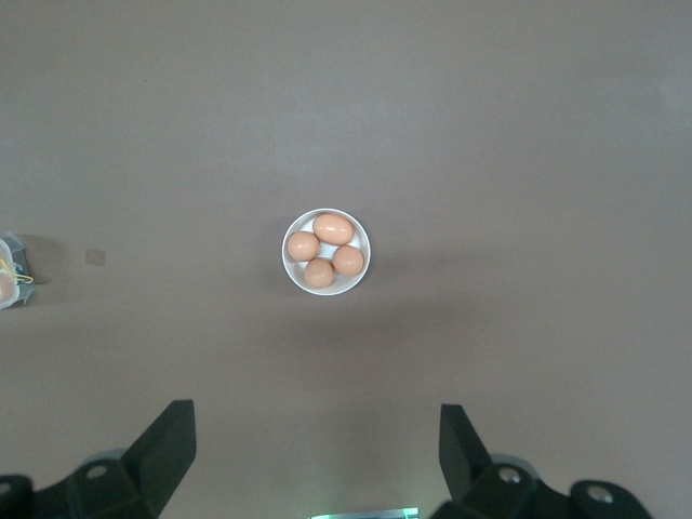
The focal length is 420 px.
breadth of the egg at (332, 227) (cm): 5.4
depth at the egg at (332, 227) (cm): 56.5
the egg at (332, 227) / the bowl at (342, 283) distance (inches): 3.1
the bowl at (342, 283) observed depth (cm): 58.3
